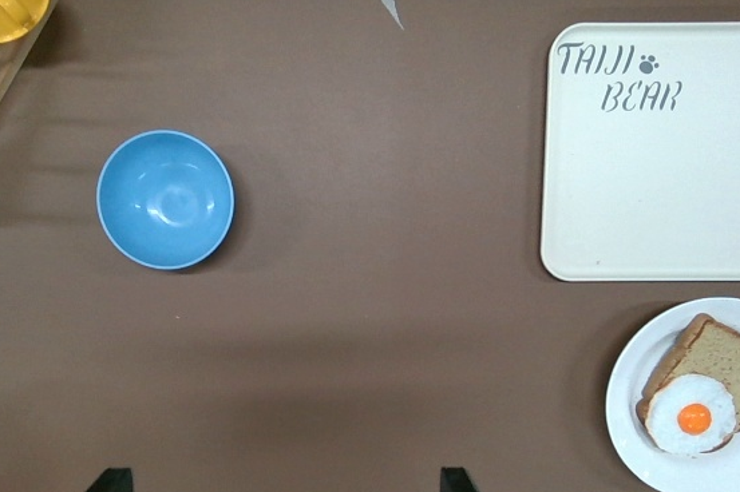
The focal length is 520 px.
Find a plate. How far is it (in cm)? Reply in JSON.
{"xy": [645, 149], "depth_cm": 54.5}
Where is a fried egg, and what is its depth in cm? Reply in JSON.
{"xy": [689, 420], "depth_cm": 53.9}
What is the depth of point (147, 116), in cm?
54.8
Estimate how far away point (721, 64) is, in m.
0.535
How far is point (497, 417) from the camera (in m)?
0.578
